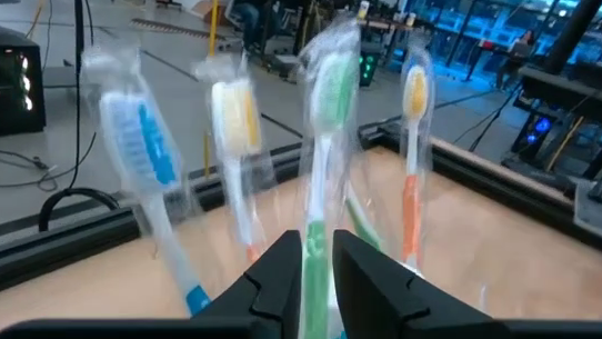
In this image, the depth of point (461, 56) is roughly 498.9 cm.
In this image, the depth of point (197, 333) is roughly 3.4 cm.
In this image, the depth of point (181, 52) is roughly 414.1 cm.
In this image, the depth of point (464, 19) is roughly 479.6 cm.
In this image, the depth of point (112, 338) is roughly 3.4 cm.
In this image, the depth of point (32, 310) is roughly 20.1 cm.
